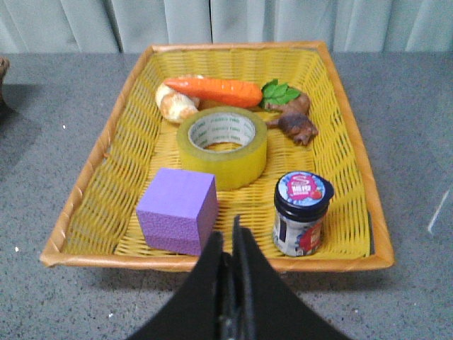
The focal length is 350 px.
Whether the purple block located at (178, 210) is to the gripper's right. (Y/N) N
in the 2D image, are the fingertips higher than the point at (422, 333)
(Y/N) Y
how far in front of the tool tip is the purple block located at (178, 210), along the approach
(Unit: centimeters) 18.0 centimeters
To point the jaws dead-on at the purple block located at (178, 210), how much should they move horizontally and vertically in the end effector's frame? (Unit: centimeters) 4.6 centimeters left, then 8.0 centimeters down
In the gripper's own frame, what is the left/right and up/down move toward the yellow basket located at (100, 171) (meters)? 0.141 meters left, then 0.073 meters down
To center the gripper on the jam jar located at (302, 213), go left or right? right
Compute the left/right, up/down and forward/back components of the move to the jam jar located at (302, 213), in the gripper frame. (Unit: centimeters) 6.1 centimeters right, then 7.2 centimeters down, then 16.0 centimeters forward
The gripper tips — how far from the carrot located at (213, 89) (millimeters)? 392 millimeters
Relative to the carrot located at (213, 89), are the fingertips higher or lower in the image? lower
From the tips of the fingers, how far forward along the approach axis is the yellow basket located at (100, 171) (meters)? 0.255 meters
